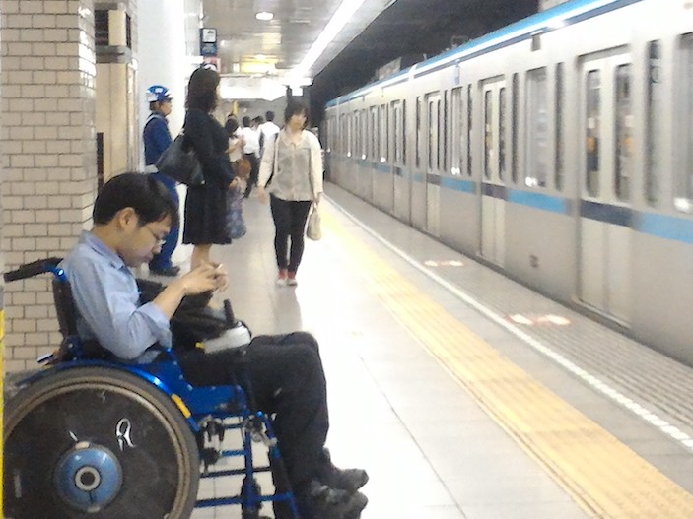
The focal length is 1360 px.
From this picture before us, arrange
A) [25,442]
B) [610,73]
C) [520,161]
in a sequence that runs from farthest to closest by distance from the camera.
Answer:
[520,161] > [610,73] > [25,442]

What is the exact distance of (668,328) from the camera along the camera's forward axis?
779cm

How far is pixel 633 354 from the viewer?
7.99 meters

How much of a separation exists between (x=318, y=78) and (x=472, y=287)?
53.2 meters

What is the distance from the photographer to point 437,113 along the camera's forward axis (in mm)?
16610

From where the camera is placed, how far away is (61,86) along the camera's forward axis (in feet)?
29.5

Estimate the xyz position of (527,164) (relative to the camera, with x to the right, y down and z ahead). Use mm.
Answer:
(1558, -812, 11589)

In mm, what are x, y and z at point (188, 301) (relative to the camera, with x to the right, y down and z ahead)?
(-514, 137, 4527)

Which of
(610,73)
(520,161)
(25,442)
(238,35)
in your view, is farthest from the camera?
(238,35)

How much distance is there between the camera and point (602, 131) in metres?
9.16

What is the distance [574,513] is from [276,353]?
4.24 feet

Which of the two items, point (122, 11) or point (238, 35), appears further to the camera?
point (238, 35)

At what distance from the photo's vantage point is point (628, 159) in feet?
27.8

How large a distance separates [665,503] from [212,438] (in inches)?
64.2

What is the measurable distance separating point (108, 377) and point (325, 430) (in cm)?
76

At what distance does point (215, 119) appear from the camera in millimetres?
8817

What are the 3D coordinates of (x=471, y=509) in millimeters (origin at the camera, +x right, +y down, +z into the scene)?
(453, 899, 4917)

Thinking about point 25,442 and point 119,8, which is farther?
point 119,8

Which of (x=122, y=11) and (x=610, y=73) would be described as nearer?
(x=610, y=73)

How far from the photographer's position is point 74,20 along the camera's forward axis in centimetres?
900

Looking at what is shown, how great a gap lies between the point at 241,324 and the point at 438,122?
12093 mm

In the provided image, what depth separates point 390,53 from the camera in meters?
46.5

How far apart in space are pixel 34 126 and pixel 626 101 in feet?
12.6
